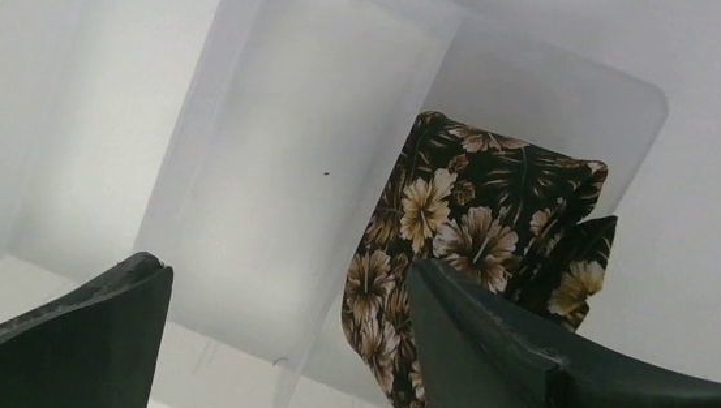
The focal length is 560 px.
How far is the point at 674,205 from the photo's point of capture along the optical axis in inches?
9.89

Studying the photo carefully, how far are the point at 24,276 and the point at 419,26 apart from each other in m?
0.21

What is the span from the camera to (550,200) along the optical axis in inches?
7.17

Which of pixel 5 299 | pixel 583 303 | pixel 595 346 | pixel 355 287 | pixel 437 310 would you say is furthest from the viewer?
pixel 5 299

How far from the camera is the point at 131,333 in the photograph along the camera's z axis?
111mm

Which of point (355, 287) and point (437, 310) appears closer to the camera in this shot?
point (437, 310)

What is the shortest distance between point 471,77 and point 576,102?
4.4 centimetres

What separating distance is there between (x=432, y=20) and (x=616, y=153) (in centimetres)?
9.4

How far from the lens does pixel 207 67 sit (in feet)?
0.75

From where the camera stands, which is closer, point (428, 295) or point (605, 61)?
point (428, 295)

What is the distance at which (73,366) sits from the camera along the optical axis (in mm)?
83

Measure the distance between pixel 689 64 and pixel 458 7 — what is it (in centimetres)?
9.5

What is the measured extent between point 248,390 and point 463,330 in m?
0.19

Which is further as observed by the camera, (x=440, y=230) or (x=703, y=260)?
(x=703, y=260)

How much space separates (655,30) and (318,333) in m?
0.19

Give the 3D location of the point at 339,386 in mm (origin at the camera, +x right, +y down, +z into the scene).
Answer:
(-10, 86, 266)

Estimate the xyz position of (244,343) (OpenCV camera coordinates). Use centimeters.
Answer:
(-5.4, 6.5, 25.9)

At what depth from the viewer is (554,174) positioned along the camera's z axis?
18.4 centimetres

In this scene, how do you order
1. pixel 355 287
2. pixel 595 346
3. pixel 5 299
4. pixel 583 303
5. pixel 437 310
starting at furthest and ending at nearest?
pixel 5 299
pixel 355 287
pixel 583 303
pixel 437 310
pixel 595 346

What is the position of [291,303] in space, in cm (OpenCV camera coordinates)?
(-3.2, 4.5, 25.5)

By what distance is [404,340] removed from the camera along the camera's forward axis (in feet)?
0.64

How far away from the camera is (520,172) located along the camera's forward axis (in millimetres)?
185

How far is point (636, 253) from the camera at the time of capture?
0.26m
